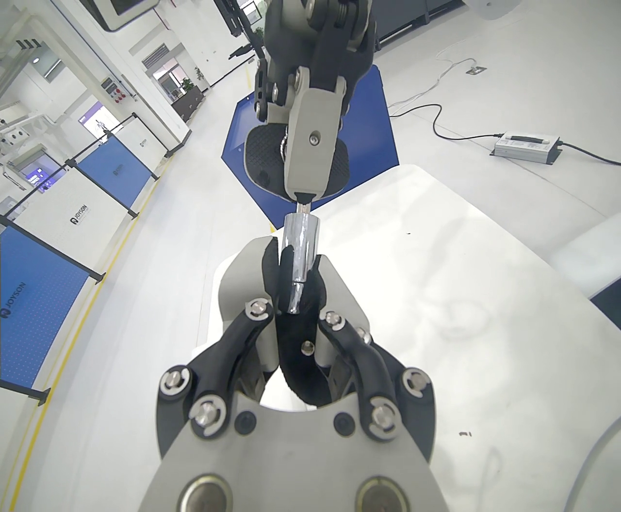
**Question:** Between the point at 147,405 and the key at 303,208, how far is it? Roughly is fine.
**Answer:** I get 168 centimetres.

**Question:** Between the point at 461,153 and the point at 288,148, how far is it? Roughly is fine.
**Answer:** I get 169 centimetres.

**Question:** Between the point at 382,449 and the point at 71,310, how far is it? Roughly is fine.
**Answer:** I get 357 centimetres.

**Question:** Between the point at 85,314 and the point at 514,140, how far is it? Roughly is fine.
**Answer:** I get 394 centimetres.

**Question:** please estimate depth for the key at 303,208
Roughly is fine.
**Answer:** It's roughly 12 centimetres from the lens.

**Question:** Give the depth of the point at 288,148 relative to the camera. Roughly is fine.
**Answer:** It's about 11 centimetres away.

